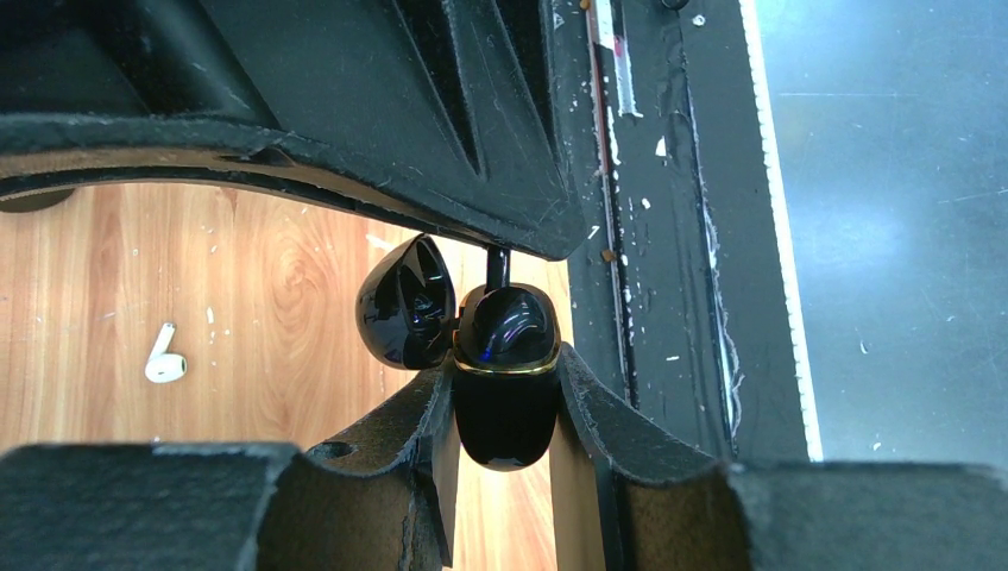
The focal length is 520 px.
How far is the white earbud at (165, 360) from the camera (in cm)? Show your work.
Real size ≈ 3.2 cm
Opposite edges: (165, 324), (165, 382)
Size in the image = 382 − 324 = 58 px
Distance from the camera = focal length × real size ÷ size in the image = 520 × 3.2 ÷ 58 = 28.7 cm
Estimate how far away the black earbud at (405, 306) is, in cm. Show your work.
Real size ≈ 2.7 cm
Opposite edges: (405, 243), (405, 368)
Size in the image = 368 − 243 = 125 px
Distance from the camera = focal length × real size ÷ size in the image = 520 × 2.7 ÷ 125 = 11.2 cm
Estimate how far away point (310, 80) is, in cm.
7.1
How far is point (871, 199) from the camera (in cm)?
38.4
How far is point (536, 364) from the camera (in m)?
0.100
